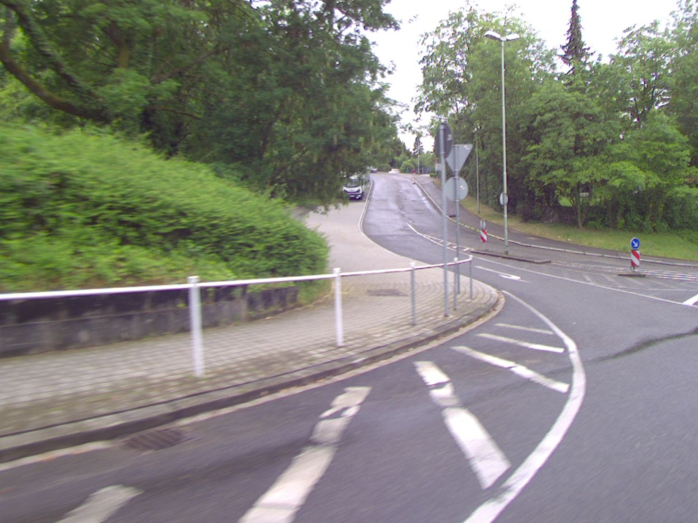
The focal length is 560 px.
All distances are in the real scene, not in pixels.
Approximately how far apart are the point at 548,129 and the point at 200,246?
106 ft

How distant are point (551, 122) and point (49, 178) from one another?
3388cm

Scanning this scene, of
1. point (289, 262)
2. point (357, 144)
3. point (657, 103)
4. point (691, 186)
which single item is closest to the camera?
point (289, 262)

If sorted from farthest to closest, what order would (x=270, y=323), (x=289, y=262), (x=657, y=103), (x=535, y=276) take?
(x=657, y=103) > (x=535, y=276) > (x=289, y=262) > (x=270, y=323)

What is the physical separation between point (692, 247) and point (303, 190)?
2886 cm

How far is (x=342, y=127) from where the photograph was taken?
40.5 feet

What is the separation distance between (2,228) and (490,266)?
17.8 m

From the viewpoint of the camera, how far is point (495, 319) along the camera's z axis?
394 inches

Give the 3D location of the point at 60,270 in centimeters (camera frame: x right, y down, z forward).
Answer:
(-336, 10, 669)

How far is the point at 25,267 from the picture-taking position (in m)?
6.43

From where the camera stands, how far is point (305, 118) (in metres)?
13.5

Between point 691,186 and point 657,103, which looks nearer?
point 691,186

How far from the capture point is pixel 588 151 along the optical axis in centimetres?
4029

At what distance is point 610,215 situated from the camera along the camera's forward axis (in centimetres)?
3611

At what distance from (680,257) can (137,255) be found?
103ft

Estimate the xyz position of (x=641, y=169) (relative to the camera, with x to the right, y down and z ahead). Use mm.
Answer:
(16979, -5103, 31301)

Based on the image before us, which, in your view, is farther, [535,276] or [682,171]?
[682,171]

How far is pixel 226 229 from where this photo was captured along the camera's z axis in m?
9.20

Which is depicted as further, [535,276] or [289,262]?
[535,276]

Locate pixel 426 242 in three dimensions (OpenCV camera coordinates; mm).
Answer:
(4390, -1012, 31049)

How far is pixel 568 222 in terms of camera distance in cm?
3761

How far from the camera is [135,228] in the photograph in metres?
8.16

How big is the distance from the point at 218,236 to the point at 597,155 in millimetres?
30936
